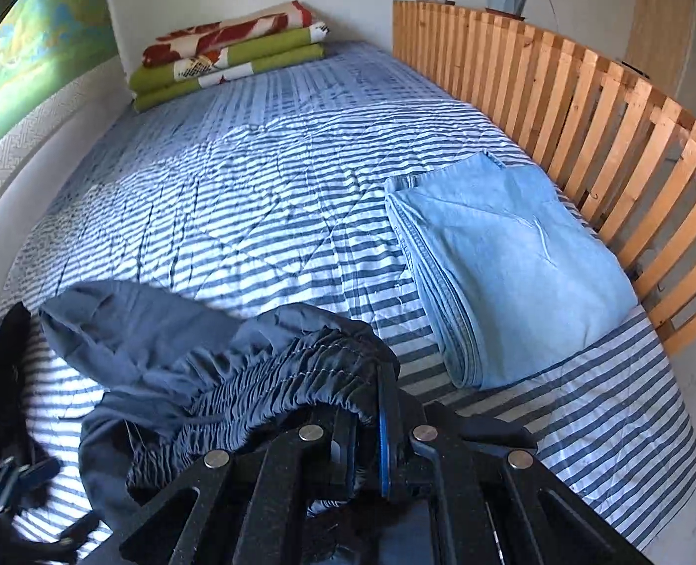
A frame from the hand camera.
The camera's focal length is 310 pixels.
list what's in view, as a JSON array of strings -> ["robot gripper", "dark garment with elastic waistband", "folded light blue jeans", "striped bed sheet", "stack of folded green and red fabric", "slatted wooden rail", "wall"]
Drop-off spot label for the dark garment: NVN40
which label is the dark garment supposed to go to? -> The dark garment should go to NVN40.
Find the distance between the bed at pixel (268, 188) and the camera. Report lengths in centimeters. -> 47.1 centimetres.
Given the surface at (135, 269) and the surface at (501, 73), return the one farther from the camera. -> The surface at (501, 73).
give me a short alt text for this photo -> A robot gripper holds a dark garment with a gathered waistband over a striped bed.
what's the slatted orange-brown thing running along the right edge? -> a wooden bed rail
